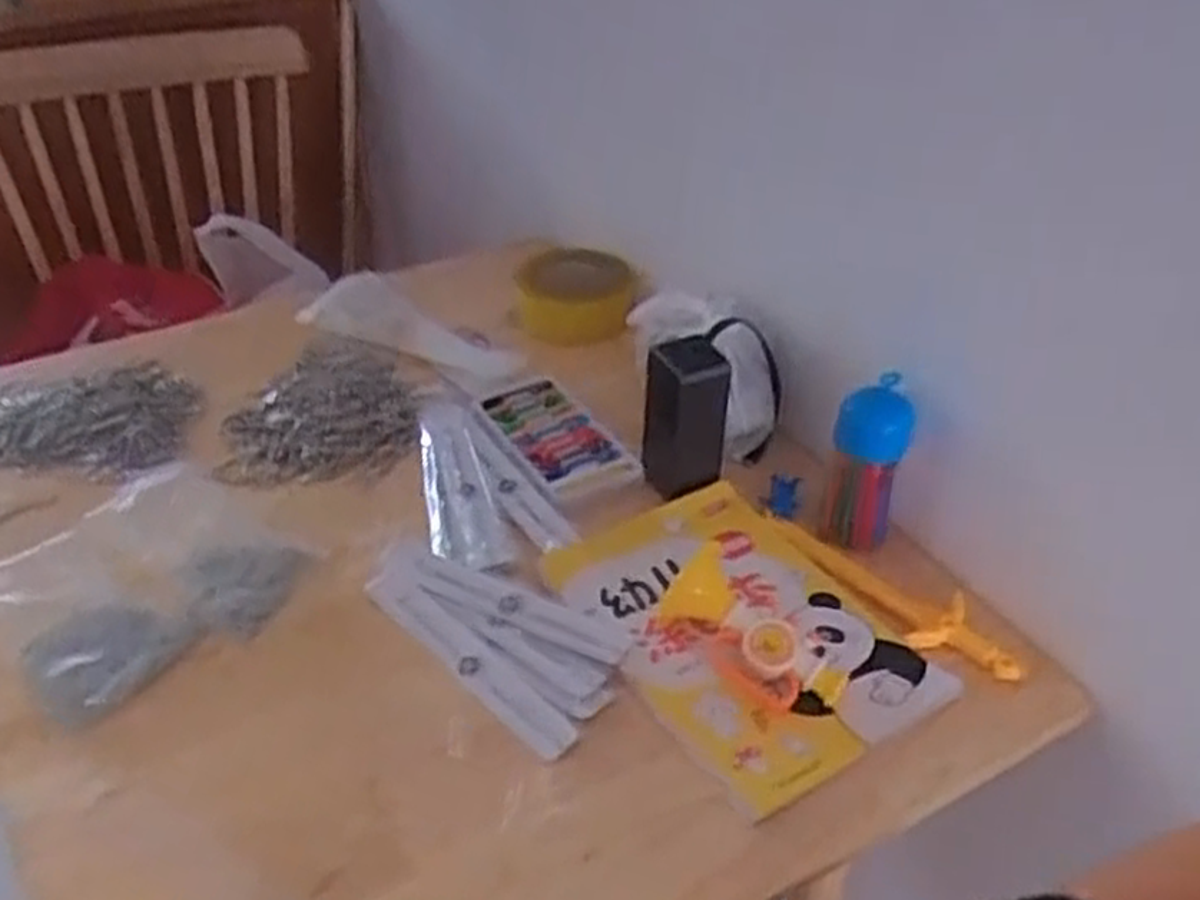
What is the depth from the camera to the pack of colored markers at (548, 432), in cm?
95.8
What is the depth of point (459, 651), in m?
0.766
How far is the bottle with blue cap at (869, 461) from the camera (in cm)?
82.5
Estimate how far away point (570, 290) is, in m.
1.082
